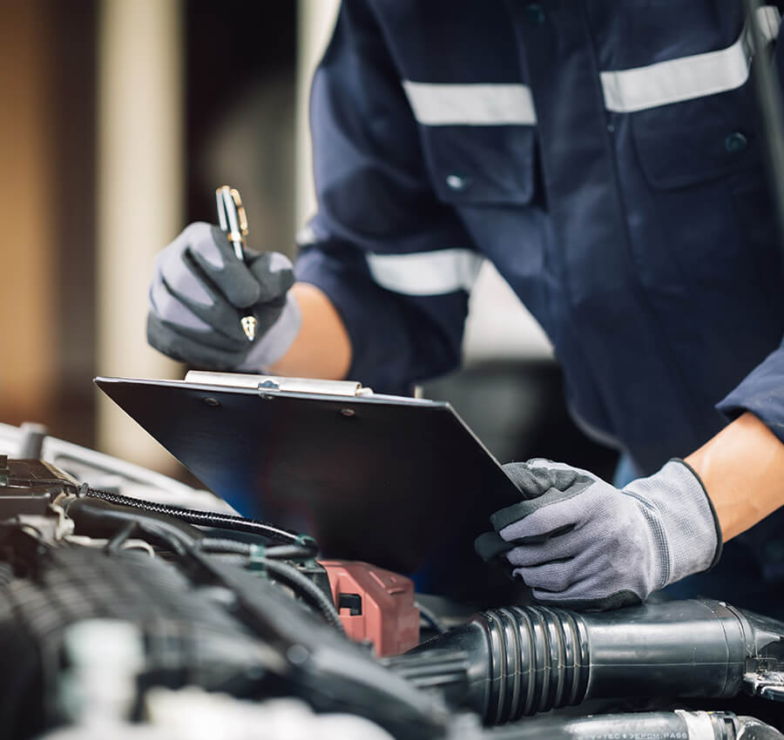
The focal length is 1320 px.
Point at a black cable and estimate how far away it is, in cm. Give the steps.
Location: (205, 518)
Opposite edges: (69, 487), (316, 542)
Size in pixels = √((316 - 69)² + (542 - 487)²) = 253 px
Actual size ≈ 15.3 cm
Depth = focal length · actual size / size in pixels = 1320 · 15.3 / 253 = 79.8 cm
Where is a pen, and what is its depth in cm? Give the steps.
Location: (236, 238)
Opposite edges: (226, 185), (252, 340)
Size in pixels = √((252 - 226)² + (340 - 185)²) = 157 px
Actual size ≈ 12.3 cm
Depth = focal length · actual size / size in pixels = 1320 · 12.3 / 157 = 103.4 cm
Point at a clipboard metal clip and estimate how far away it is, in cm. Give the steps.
Location: (279, 384)
Opposite edges: (186, 377), (371, 391)
Size in pixels = √((371 - 186)² + (391 - 377)²) = 186 px
Actual size ≈ 10.5 cm
Depth = focal length · actual size / size in pixels = 1320 · 10.5 / 186 = 74.5 cm
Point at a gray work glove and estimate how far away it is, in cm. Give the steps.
Location: (603, 534)
Opposite edges: (477, 539), (719, 530)
Size in pixels = √((719 - 477)² + (539 - 530)²) = 242 px
Actual size ≈ 14.5 cm
Depth = focal length · actual size / size in pixels = 1320 · 14.5 / 242 = 79.1 cm
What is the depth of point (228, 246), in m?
1.016
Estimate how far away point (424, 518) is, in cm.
78.8
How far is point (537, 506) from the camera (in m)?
0.765
